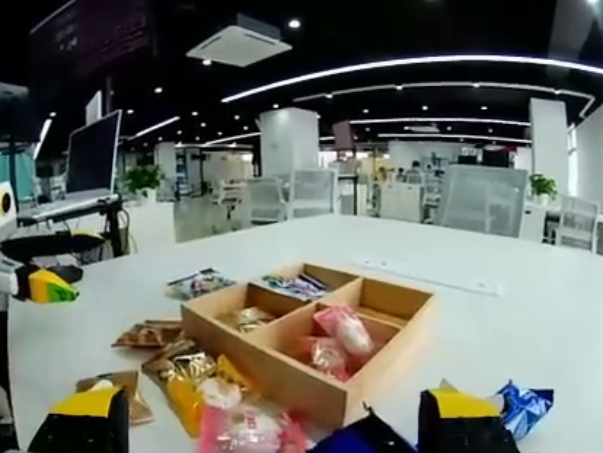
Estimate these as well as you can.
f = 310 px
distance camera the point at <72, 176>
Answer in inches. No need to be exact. It's about 31 inches away.
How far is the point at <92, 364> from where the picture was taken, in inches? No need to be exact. Approximately 9 inches.
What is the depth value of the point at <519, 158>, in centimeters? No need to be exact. Approximately 462 centimeters.
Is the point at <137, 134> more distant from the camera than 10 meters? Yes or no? no
